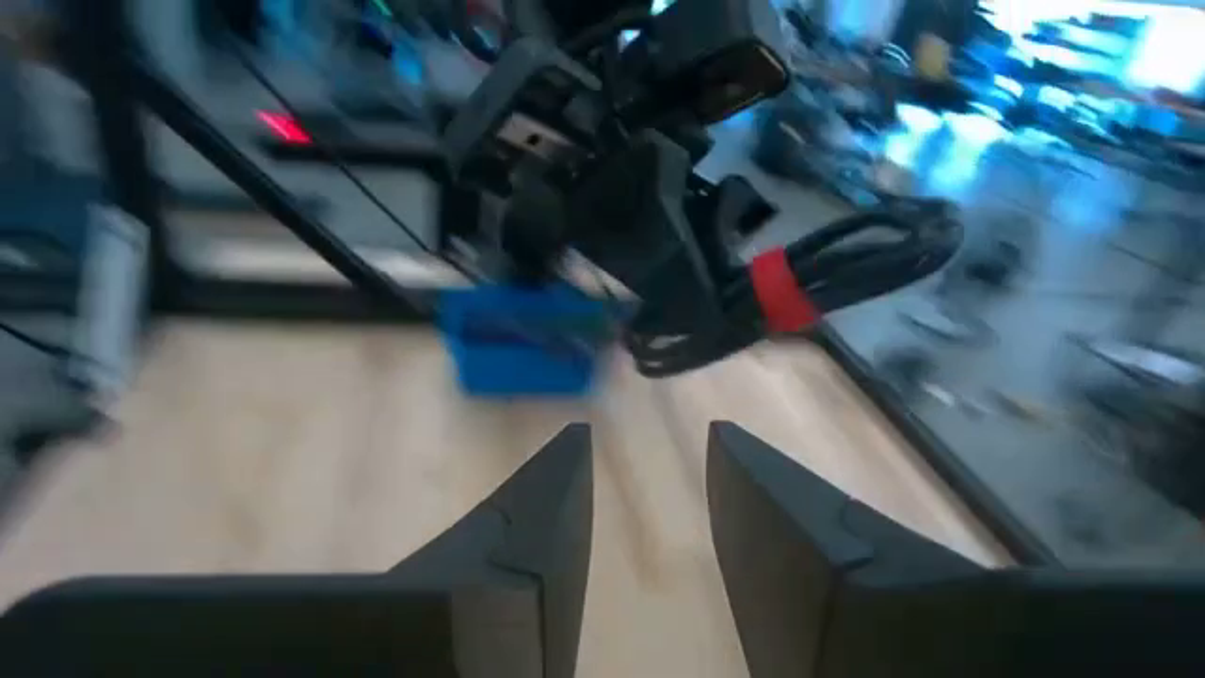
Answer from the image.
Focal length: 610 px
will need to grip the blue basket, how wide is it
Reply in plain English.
Close to 0.142 m.
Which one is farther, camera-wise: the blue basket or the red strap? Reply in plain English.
That would be the blue basket.
